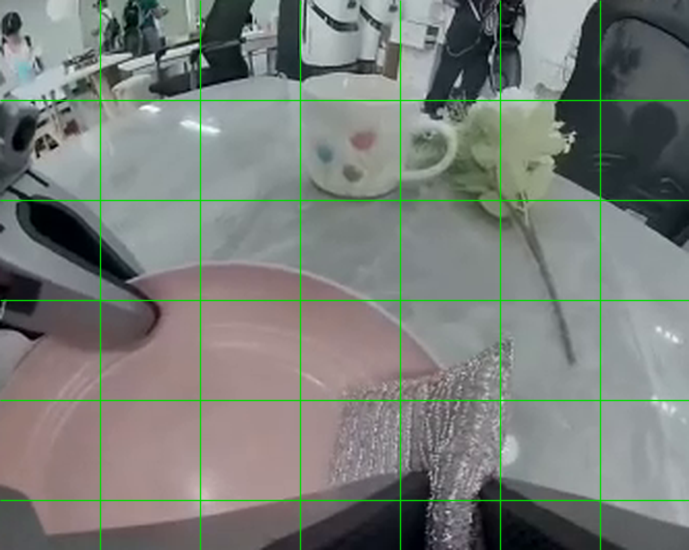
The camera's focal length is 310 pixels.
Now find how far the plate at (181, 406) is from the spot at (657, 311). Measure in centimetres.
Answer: ~36.4 centimetres
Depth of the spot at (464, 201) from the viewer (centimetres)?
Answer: ~29.1 centimetres
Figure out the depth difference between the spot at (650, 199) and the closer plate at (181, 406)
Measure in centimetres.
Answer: ~32.2 centimetres
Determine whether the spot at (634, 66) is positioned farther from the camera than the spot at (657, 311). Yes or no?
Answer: yes
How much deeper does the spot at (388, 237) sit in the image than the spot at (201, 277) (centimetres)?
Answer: ~7.1 centimetres
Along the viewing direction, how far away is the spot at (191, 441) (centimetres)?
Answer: ~14.2 centimetres
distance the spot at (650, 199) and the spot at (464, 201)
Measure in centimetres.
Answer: ~58.0 centimetres
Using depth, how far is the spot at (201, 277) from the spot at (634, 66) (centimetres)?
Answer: ~67.0 centimetres
